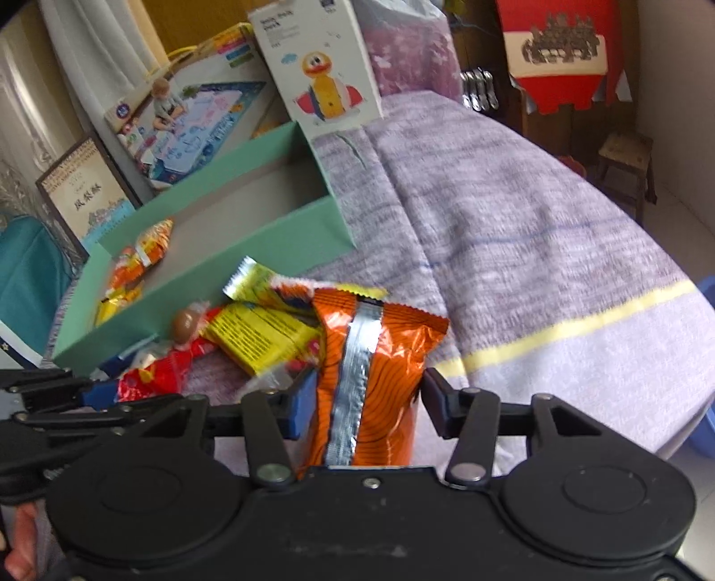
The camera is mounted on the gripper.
the orange packet located at [366, 371] to pixel [104, 231] dist ... 0.682 meters.
depth to the purple cloth located at [514, 232] ... 0.243 meters.
the orange packet located at [366, 371] camera range ... 0.127 meters.
nearest to cam (pixel [611, 157]|pixel [521, 505]) ... Pixel [521, 505].
